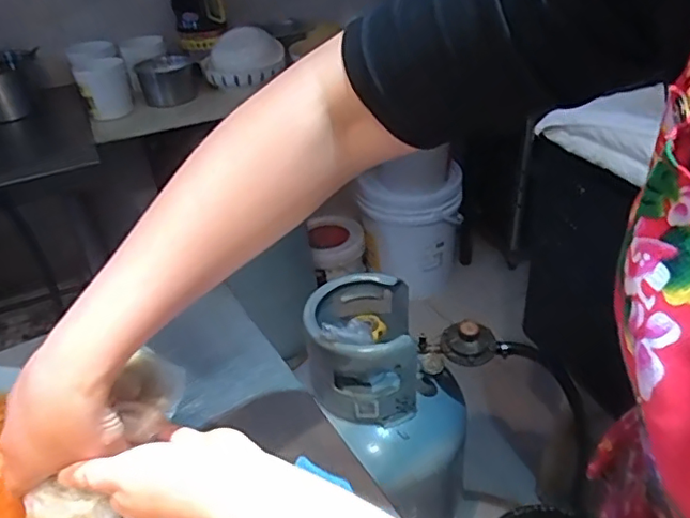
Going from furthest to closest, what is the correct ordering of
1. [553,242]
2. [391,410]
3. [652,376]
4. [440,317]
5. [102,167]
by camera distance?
[440,317] > [102,167] > [553,242] > [391,410] > [652,376]

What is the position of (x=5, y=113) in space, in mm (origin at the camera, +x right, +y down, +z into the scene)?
(-834, -357, 1499)

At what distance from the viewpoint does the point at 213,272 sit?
1.179 ft

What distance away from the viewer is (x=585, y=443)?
1.174 metres

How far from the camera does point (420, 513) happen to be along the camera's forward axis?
133.1 centimetres

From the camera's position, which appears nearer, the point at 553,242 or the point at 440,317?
the point at 553,242

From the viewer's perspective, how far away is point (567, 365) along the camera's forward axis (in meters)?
1.205

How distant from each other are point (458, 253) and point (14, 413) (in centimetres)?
187.9

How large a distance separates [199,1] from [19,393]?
5.067 feet

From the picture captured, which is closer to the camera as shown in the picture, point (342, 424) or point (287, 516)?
point (287, 516)

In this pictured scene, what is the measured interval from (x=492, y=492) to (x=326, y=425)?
3.111ft

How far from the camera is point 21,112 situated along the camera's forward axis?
1.522 m

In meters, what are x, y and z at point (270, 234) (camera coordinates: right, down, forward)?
(-0.045, -0.015, 0.369)

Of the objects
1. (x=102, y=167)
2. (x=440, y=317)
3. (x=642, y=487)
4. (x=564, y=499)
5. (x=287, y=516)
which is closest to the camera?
(x=287, y=516)

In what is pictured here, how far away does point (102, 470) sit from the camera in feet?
1.164

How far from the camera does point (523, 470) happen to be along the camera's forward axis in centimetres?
142.3

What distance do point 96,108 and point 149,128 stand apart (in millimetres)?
137

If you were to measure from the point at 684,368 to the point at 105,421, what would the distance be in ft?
1.007

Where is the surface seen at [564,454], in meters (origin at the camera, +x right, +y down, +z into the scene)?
(0.439, 0.391, 1.215)

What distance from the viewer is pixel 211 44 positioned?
5.633 ft

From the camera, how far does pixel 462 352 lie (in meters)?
0.913

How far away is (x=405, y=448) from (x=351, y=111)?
0.722m

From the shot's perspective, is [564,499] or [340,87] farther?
[564,499]
